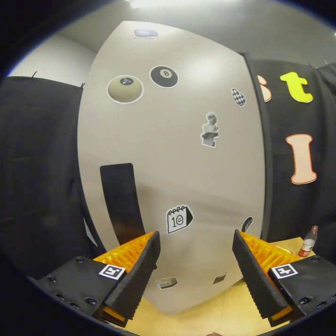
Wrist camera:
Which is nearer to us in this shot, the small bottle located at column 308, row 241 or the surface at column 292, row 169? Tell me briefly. The small bottle located at column 308, row 241 is nearer.
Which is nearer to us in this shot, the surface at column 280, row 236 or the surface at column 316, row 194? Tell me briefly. The surface at column 316, row 194 is nearer.
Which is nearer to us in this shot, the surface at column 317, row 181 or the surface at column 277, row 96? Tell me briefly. The surface at column 317, row 181 is nearer.
